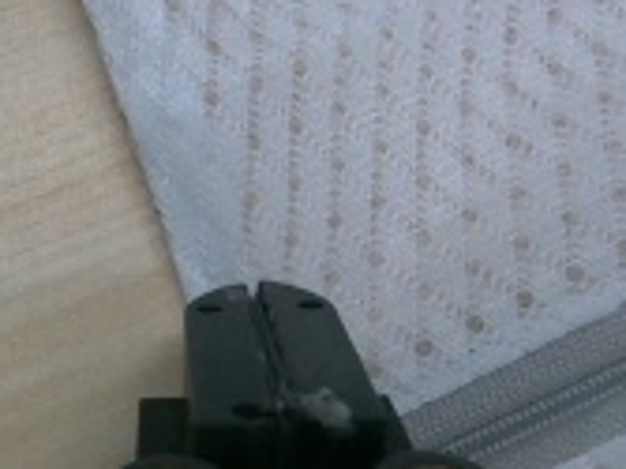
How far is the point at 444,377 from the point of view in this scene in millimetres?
117

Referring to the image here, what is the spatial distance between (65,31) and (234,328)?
0.190ft

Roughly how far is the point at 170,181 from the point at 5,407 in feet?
0.131

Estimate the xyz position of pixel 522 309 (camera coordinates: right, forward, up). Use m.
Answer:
(0.031, 0.129, -0.012)

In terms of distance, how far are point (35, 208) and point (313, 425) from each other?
5.9 cm

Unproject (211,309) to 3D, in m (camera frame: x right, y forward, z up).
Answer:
(-0.012, 0.093, -0.009)

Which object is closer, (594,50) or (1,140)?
(1,140)

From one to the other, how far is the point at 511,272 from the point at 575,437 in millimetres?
26

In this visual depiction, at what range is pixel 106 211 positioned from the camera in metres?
0.114

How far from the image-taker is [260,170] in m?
0.119

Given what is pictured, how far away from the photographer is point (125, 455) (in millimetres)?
112

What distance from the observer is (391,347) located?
12.1 centimetres

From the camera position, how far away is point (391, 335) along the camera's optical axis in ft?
0.401

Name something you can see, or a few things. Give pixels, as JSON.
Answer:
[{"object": "mesh bag", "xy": [560, 73]}]

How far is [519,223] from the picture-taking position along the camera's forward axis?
0.426ft

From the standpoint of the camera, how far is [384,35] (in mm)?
132
